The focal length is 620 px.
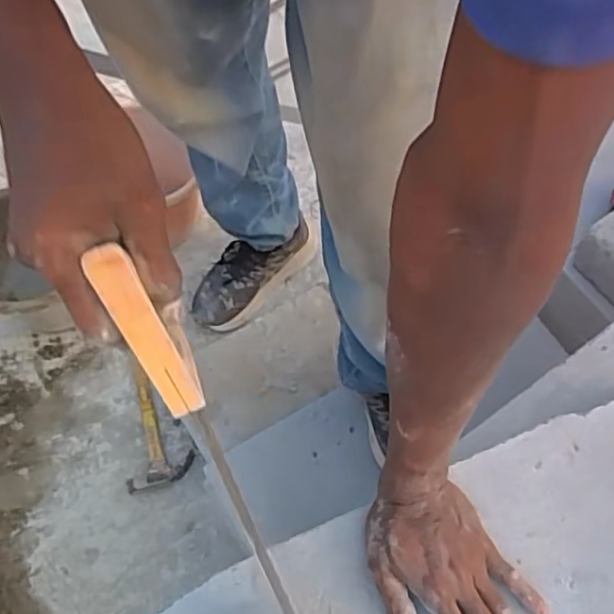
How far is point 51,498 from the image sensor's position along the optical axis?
40.91 inches

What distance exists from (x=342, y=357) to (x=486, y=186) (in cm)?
59.7

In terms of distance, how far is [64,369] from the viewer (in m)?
1.17

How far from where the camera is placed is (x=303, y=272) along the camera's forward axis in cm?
126.7

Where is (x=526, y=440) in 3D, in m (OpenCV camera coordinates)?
(0.202, 0.125, 0.539)

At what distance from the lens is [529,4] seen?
0.728ft

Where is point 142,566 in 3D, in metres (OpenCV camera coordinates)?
(-0.276, 0.438, 0.976)

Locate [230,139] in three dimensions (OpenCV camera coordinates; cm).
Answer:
(-9.7, -20.3, 89.9)

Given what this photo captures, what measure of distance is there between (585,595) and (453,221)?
363 mm

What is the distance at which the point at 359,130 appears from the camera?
18.13 inches

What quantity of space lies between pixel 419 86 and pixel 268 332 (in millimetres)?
719

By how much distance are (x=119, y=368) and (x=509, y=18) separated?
1047 millimetres

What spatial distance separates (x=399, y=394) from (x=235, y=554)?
67.6 centimetres

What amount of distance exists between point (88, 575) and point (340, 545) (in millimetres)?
658

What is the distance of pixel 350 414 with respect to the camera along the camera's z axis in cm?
94.3

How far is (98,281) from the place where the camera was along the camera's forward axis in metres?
0.33

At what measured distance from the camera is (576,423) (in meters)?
0.54

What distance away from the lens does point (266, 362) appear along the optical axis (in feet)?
3.54
